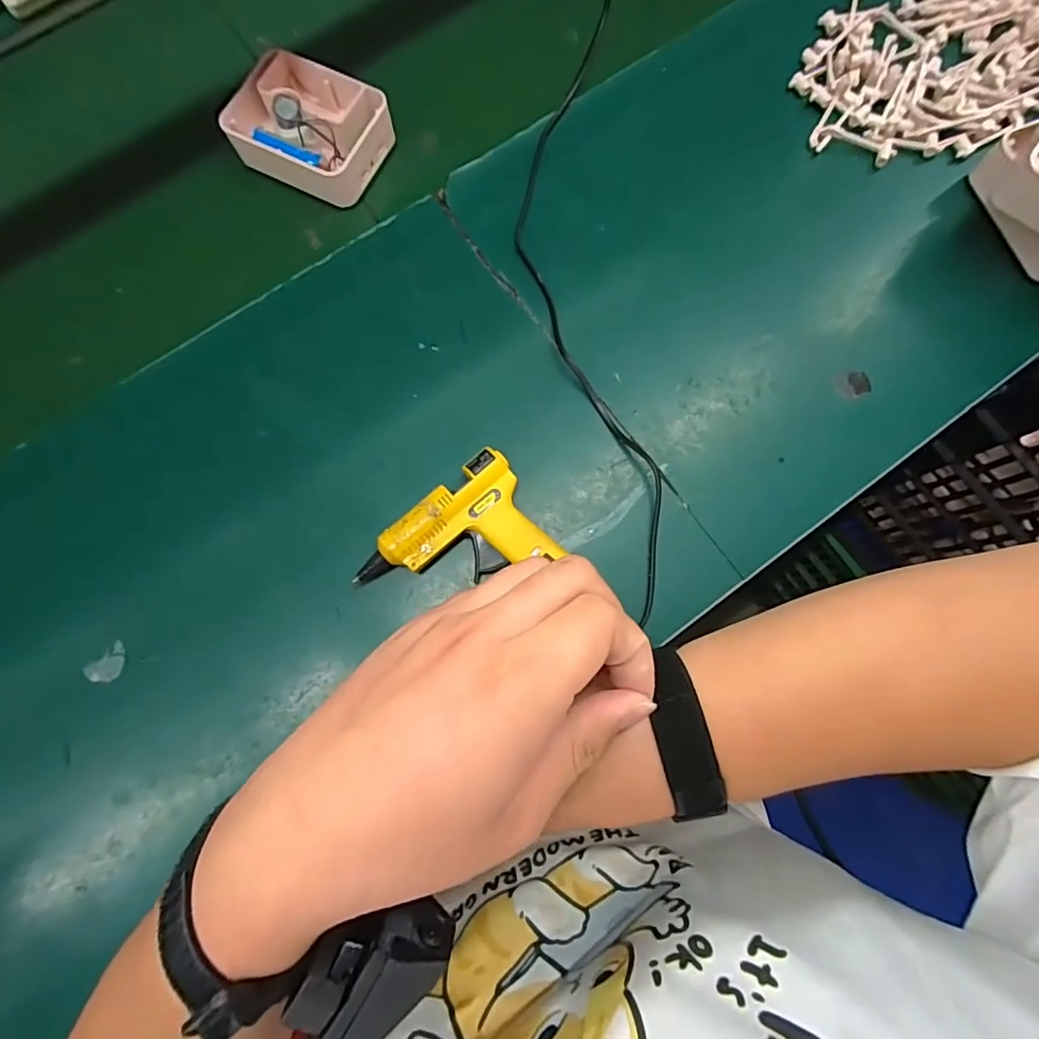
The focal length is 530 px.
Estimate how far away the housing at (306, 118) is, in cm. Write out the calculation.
Opposite edges: (235, 92), (385, 159)
True span ~ 15.2 cm
Apparent span = sqrt((385 - 235)**2 + (159 - 92)**2) = 164 px
Distance = focal length * true span / apparent span = 530 * 15.2 / 164 = 49.1 cm
